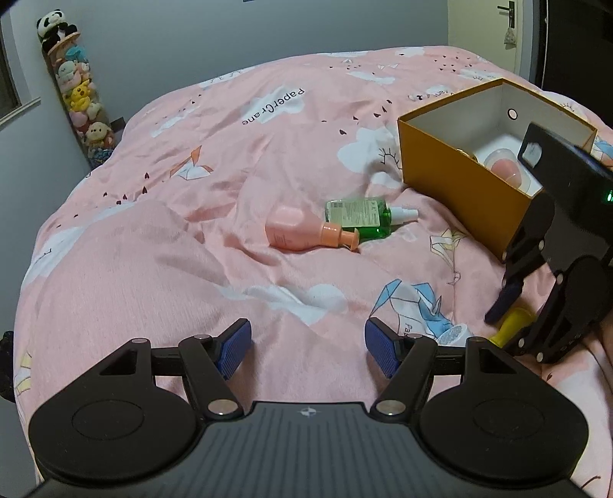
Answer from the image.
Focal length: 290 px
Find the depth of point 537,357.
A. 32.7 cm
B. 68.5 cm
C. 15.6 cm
C
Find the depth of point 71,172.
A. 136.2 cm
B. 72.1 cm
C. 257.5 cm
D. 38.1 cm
A
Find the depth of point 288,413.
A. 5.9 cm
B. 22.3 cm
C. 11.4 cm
A
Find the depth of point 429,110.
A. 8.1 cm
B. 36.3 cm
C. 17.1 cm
B
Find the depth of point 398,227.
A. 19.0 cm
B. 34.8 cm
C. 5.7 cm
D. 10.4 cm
B
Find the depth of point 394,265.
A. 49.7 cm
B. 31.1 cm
B
